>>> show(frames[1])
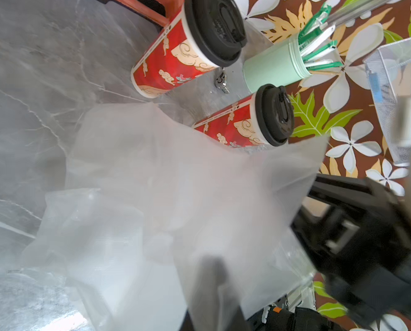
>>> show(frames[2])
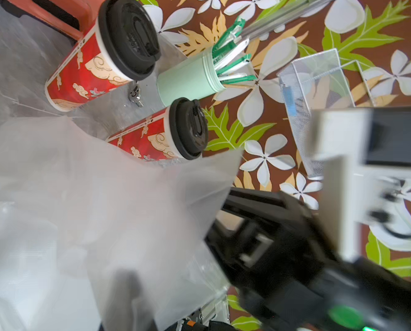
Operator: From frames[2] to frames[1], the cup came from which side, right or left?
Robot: left
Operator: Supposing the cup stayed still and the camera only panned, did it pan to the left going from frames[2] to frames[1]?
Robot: yes
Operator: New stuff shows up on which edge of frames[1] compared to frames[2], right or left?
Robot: left
